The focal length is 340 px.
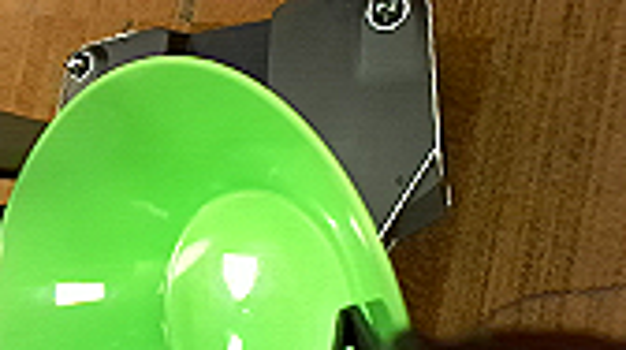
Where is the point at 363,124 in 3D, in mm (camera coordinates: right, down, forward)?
(64, -63, 421)

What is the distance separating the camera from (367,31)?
1.437 feet

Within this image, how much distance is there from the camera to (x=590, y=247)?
1.895ft

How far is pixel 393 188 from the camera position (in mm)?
392

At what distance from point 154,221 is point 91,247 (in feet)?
0.110

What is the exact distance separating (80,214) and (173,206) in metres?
0.045

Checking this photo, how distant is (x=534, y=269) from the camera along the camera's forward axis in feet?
1.957

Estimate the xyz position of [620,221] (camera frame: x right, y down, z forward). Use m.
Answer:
(0.523, 0.079, 0.570)

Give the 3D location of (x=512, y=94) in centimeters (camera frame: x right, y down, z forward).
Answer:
(37.8, -15.1, 63.5)

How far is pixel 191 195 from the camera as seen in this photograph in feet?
0.620

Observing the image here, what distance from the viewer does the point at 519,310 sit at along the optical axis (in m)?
0.596

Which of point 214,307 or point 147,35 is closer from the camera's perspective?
point 214,307

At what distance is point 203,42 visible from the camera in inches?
24.06

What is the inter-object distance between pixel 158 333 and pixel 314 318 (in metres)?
0.095

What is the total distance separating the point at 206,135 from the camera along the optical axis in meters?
0.166

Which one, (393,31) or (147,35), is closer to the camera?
(393,31)

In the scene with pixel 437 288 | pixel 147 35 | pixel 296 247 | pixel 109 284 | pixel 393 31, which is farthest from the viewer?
pixel 437 288

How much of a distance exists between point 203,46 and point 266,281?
55.7 centimetres

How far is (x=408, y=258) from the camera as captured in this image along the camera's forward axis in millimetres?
658

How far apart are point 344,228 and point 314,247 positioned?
0.028 metres

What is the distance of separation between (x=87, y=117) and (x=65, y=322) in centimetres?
10.6

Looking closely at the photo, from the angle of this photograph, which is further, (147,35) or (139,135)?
(147,35)

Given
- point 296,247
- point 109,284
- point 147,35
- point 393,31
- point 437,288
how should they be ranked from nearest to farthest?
point 296,247 < point 109,284 < point 393,31 < point 147,35 < point 437,288
